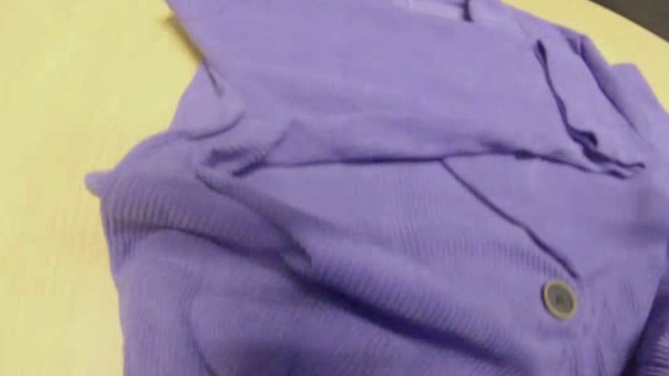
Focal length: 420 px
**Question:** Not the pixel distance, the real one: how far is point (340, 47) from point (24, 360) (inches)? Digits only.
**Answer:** 10.7

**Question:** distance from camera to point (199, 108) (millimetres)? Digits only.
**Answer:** 219

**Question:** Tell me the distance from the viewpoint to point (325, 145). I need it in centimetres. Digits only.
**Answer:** 21.2

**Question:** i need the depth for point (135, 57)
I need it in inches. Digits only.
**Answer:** 10.5

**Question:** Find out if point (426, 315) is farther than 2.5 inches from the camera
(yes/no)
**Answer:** yes

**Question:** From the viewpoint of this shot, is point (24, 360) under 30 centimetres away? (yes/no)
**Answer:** yes

